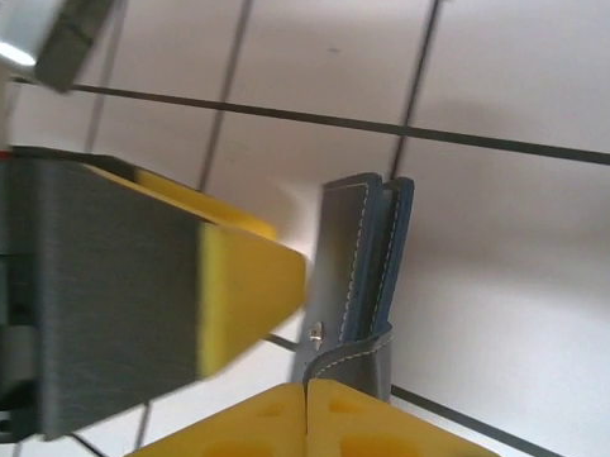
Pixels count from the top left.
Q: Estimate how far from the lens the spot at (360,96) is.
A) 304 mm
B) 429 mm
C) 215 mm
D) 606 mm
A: C
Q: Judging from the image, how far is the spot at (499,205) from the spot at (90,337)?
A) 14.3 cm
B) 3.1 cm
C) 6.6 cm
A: A
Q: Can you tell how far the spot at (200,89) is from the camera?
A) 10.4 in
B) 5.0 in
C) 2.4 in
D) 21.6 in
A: A
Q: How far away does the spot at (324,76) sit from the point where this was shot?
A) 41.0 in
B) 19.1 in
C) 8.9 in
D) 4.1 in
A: C
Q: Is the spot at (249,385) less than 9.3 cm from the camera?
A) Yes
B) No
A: B
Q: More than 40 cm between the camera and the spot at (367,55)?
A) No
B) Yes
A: A
